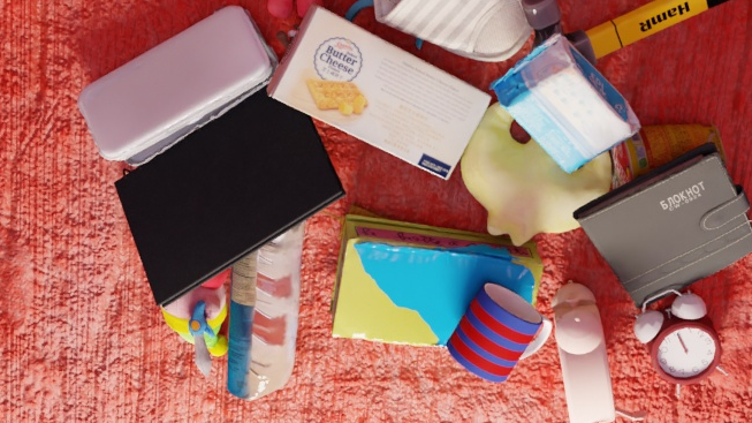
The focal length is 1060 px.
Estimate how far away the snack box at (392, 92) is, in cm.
110.3
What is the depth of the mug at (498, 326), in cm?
112.5
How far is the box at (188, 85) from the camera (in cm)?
111.7
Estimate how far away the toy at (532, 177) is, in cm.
115.7
